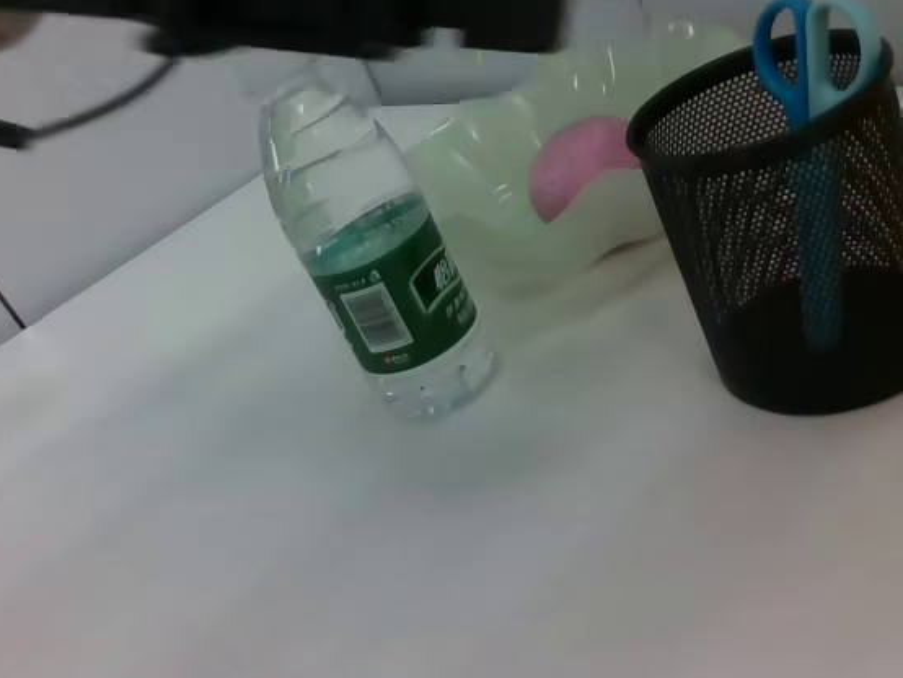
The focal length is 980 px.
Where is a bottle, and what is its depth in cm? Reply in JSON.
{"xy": [378, 284], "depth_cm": 40.6}
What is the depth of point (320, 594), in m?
0.37
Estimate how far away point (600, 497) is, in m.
0.35
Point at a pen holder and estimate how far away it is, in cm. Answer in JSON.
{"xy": [784, 243], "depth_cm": 30.9}
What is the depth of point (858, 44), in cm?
32.1
